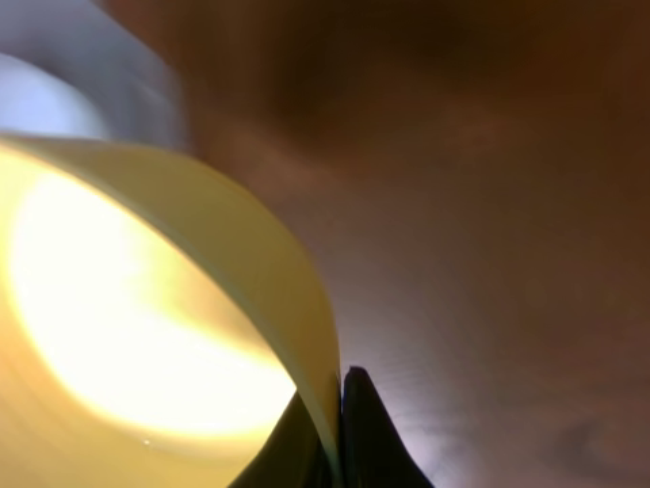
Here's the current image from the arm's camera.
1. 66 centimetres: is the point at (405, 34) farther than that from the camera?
No
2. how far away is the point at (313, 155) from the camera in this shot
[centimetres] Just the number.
28.4
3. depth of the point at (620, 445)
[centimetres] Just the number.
26.2
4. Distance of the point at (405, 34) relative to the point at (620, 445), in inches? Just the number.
11.1
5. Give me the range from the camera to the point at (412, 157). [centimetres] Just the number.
27.3
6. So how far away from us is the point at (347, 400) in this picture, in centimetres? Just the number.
8.0
